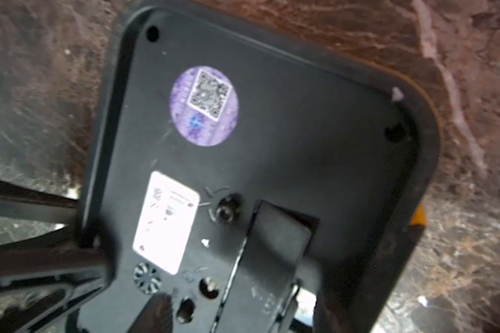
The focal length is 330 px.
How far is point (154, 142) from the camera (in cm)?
11.3
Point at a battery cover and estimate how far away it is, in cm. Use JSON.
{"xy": [262, 275], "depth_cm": 10.5}
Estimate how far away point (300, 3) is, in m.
0.122
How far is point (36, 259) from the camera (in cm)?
11.1
